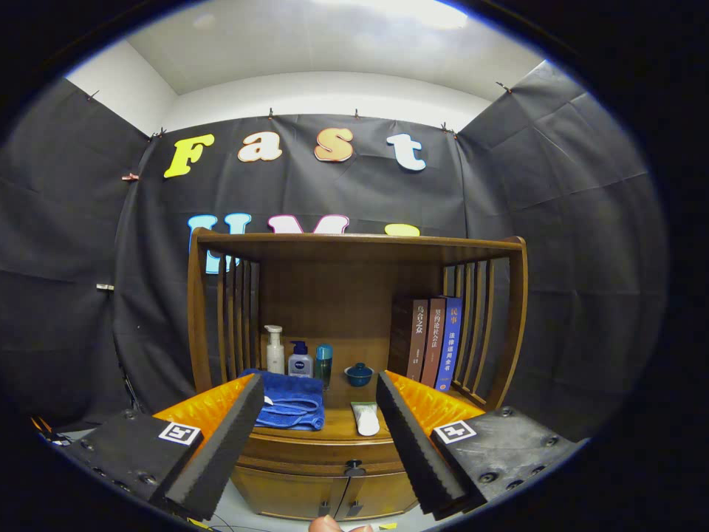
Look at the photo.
1. Compute the depth of the pale tube at (366, 418) in camera coordinates.
Looks like 34.7cm.
2. What's the distance to the drawer at (323, 452) from the camera position?
The depth is 28.3cm.
3. Checking: how far is the folded blue towel at (288, 403) from my camera right now?
It's 34.9cm away.
4. the depth at the small blue lidded cup at (358, 374)?
That's 53.0cm.
5. How far back from the lens is the wooden cabinet at (357, 325)?
64.9cm or so.
